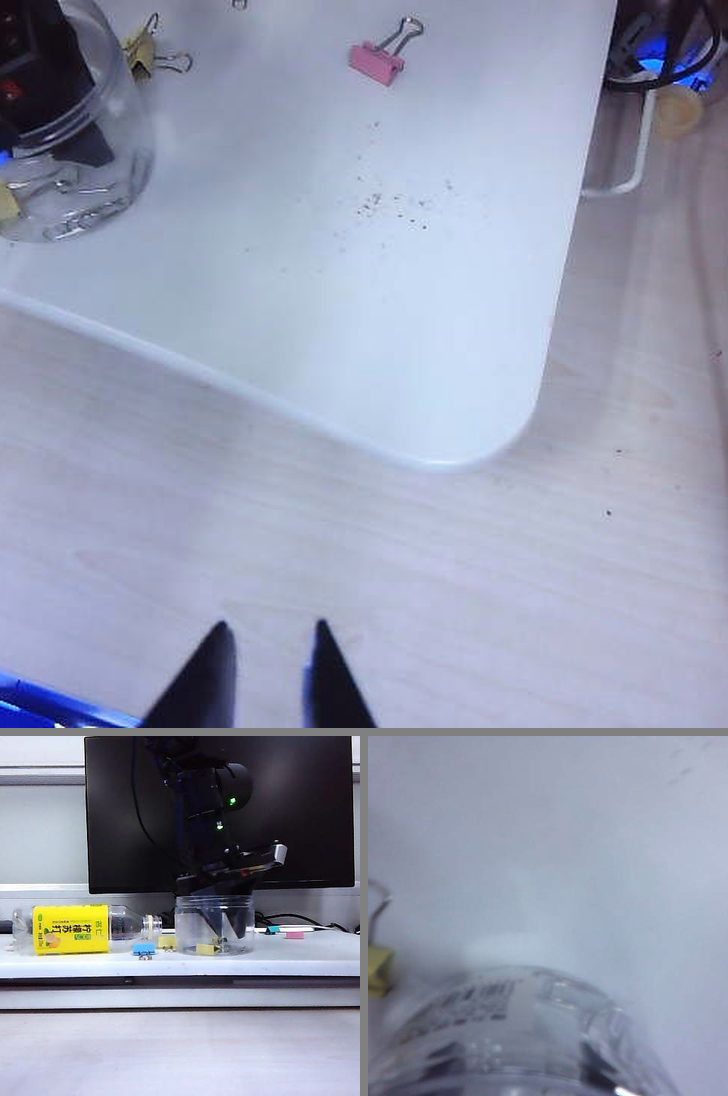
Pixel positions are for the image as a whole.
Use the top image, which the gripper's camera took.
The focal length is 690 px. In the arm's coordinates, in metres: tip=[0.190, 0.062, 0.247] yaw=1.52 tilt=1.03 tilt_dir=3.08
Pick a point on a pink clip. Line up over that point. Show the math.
Pink clip: at (380, 58)
Spot straight below the gripper: (314, 692)
Error right in the image ≈ 0.025 m
Error up in the image ≈ 0.303 m
Image right, in the arm's axes = (cos(yaw), sin(yaw)) = (cos(1.52), sin(1.52)) = (0.051, 0.999)
Image up, in the arm's axes = (-sin(yaw), cos(yaw)) = (-0.999, 0.051)
Move = error right × image right + error up × image up = 0.025 × (0.051, 0.999) + 0.303 × (-0.999, 0.051) = (-0.301, 0.040) m
Goal = tip + move = (0.190, 0.062) + (-0.301, 0.040) = (-0.111, 0.102) m
Length of the move = √((-0.301)² + 0.040²) = 0.304 m
Lined up already (within 0.02 m)? 0.304 ≥ 0.02, so no
